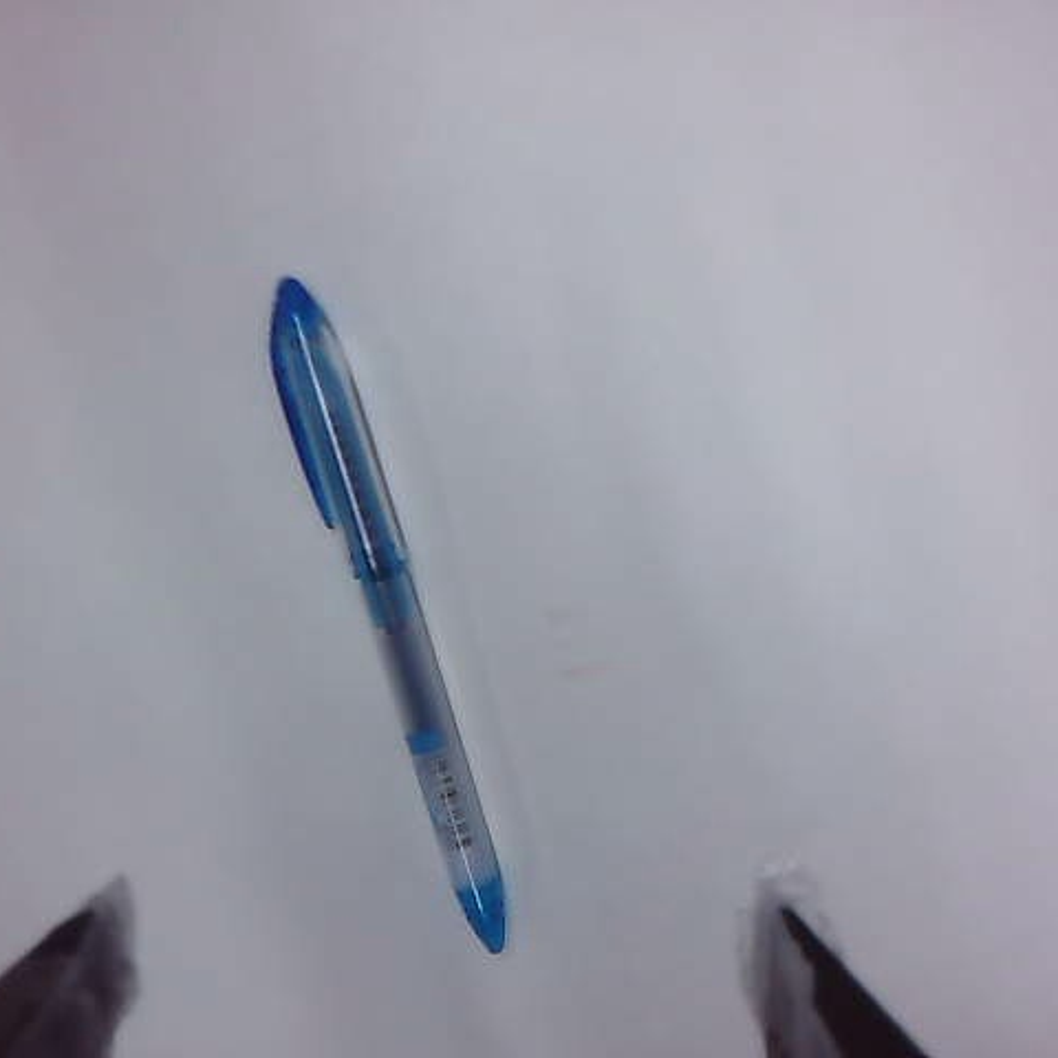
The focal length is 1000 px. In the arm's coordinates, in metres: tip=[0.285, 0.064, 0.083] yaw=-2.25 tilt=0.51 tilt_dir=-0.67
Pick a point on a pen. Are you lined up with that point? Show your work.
Pen: pixel (389, 607)
Going straight down, the gripper lands at: (486, 665)
Gap right in the image ≈ -0.022 m
Gap up in the image ≈ 0.014 m
Image right, in the arm's axes = (cos(yaw), sin(yaw)) = (cos(-2.25), sin(-2.25)) = (-0.628, -0.778)
Image up, in the arm's axes = (-sin(yaw), cos(yaw)) = (0.778, -0.628)
Move = gap right × image right + gap up × image up = -0.022 × (-0.628, -0.778) + 0.014 × (0.778, -0.628) = (0.025, 0.008) m
Target = tip + move = (0.285, 0.064) + (0.025, 0.008) = (0.310, 0.072) m
Length of the move = √(0.025² + 0.008²) = 0.026 m
Lined up (within 0.02 m)? 0.026 ≥ 0.02, so no
